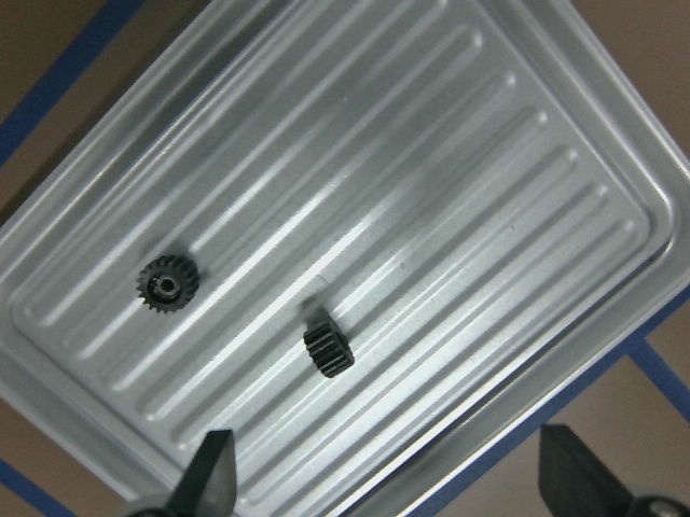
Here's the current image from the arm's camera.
Along the camera axes (x right, y down, z forward), how far is the small black toothed gear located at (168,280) from the camera in each direction? Give signed values in millimetres.
(-70, 9, 196)
